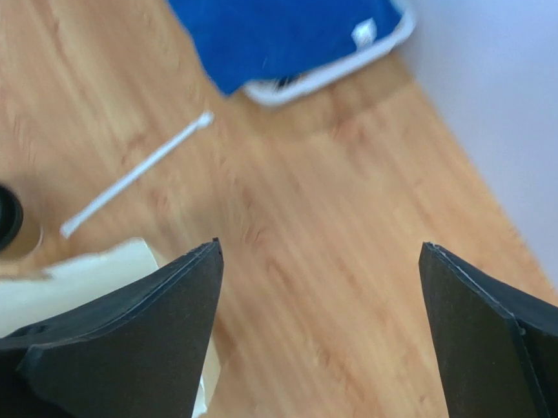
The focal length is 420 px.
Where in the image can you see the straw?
(137, 173)

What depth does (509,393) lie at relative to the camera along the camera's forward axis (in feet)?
0.244

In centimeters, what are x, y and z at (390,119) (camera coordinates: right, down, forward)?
(17.2, -13.8, 62.5)

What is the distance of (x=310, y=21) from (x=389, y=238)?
0.307 m

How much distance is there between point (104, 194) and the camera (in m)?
0.555

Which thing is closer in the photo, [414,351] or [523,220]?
[414,351]

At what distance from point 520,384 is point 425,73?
62.6 centimetres

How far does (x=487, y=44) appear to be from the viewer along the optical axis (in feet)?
1.598

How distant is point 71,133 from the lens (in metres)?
0.574

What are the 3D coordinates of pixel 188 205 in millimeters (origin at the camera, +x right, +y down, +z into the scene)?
(-116, -5, 561)

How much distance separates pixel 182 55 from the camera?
0.623 m

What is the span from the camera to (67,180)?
556 mm

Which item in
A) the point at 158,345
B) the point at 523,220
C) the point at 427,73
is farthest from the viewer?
the point at 427,73

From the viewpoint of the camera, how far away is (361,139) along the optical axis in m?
0.611

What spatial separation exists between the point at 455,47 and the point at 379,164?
18.9cm

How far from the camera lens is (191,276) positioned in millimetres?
119

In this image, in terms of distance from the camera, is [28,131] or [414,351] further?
[28,131]

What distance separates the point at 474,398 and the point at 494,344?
0.067ft
